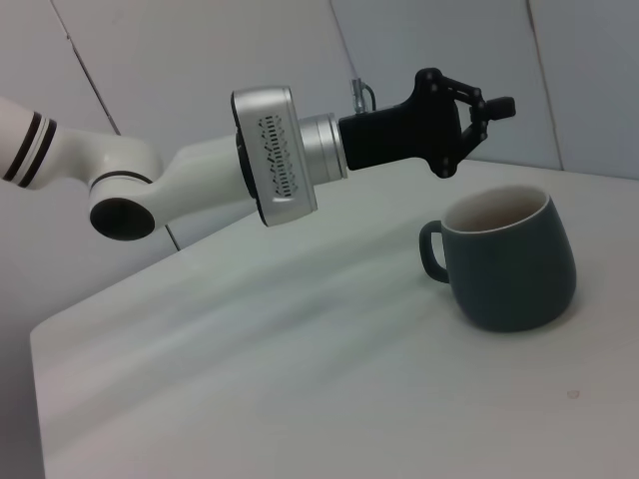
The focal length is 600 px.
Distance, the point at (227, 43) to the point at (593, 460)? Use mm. 734 mm
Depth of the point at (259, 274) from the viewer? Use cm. 71.7 cm
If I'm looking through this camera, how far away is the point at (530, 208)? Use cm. 46.2 cm
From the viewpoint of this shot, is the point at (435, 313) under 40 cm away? nope
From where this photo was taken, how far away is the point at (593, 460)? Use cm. 33.2 cm
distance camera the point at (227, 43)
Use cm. 87.3 cm
